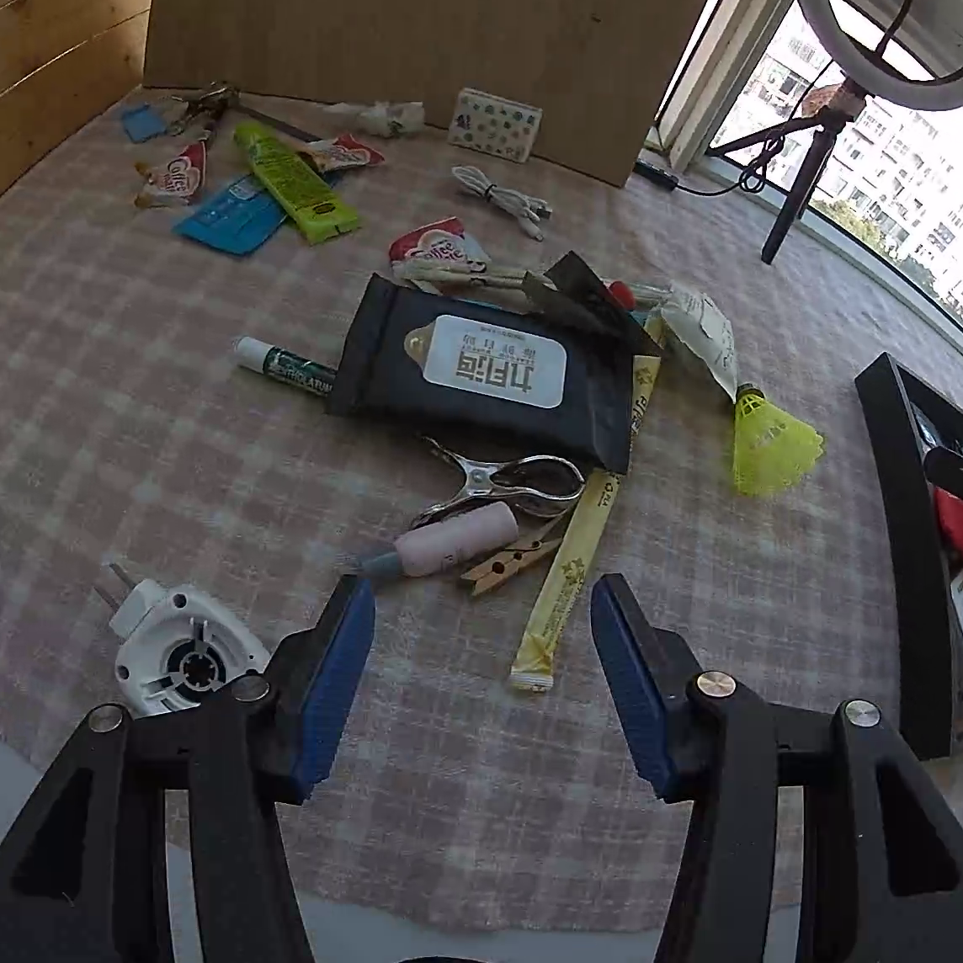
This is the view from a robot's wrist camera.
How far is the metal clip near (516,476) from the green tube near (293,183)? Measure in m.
0.263m
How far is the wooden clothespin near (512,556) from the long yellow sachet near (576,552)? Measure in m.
0.031m
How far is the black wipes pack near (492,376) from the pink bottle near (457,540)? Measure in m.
0.079m
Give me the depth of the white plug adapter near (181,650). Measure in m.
0.146m
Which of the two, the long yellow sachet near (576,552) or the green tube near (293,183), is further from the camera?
the green tube
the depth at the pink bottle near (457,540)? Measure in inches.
8.6in
